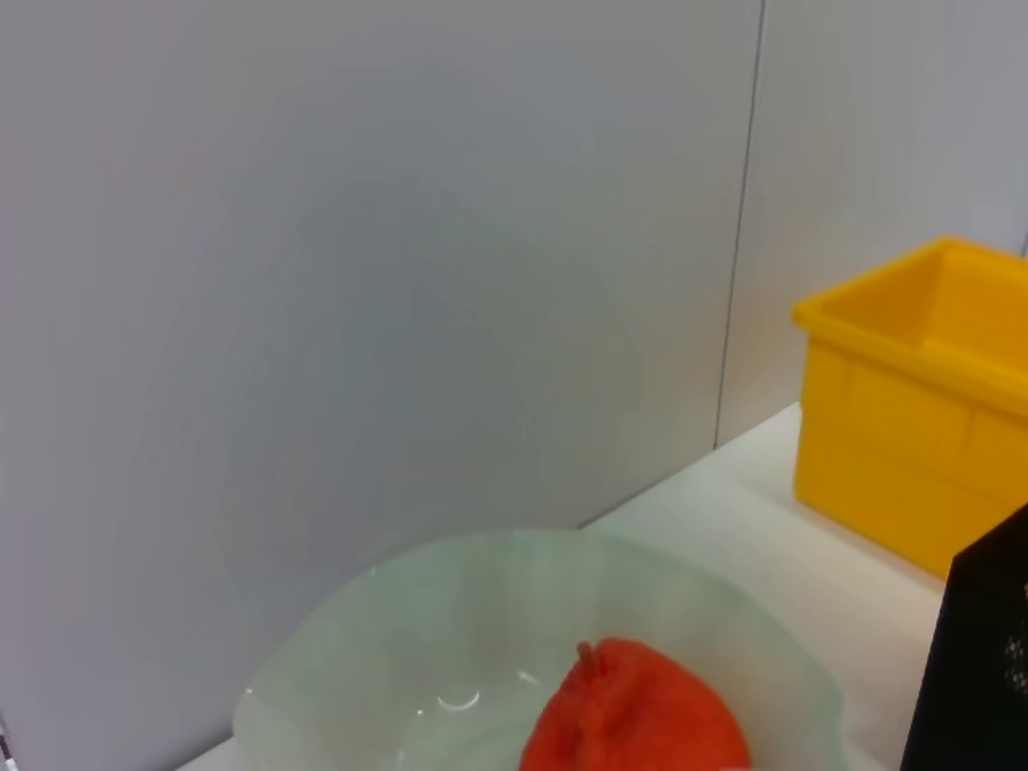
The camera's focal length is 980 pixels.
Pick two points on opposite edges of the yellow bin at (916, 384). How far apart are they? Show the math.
Actual size ≈ 16.0 cm
Edge pixels: (910, 256), (910, 559)
Size in pixels = 559 - 256 = 303 px
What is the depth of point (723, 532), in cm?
51.8
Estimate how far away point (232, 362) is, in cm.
35.6
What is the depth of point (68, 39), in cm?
28.1
